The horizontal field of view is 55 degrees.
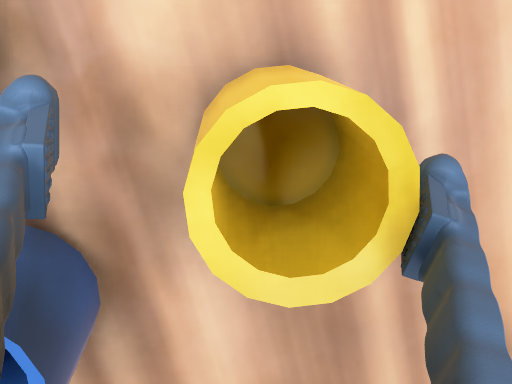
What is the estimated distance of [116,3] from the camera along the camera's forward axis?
0.641 ft

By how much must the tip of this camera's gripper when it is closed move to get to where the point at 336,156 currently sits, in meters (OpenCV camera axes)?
(0.042, -0.003, 0.045)

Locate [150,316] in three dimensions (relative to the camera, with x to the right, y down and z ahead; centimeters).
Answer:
(-5.2, 6.1, 24.0)

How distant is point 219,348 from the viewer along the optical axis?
0.815ft

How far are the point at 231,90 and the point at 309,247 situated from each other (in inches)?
2.50

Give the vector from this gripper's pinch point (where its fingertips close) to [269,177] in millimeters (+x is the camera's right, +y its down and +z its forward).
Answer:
(12, 7, 46)

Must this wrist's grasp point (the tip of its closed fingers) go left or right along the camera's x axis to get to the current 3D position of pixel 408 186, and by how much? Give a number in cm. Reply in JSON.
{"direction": "right", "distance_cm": 5.2}

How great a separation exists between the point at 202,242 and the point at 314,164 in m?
0.09

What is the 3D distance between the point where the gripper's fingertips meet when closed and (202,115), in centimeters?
4.4

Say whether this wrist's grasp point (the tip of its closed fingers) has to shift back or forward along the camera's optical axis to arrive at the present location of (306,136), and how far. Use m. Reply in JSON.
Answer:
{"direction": "forward", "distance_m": 0.041}

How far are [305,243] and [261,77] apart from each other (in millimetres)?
64

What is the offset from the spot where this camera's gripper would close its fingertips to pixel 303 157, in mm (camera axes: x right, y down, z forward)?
(27, -2, 44)

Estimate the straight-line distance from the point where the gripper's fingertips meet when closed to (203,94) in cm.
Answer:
4.6

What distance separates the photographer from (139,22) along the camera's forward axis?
19.8cm

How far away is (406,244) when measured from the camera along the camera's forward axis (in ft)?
0.54

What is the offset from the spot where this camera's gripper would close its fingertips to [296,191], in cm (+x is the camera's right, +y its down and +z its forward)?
(2.4, 1.3, 4.9)

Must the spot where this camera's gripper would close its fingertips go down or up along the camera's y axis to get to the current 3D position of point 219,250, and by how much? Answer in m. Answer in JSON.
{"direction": "down", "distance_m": 0.032}

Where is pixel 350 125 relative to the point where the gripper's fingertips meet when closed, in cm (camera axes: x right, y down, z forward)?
(4.0, -1.1, 0.1)

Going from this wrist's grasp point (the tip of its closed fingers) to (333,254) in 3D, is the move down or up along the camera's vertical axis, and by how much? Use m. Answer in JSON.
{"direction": "down", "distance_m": 0.035}

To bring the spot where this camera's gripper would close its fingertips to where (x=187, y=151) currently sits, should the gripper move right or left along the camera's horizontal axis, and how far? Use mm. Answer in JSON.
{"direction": "left", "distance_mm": 25}
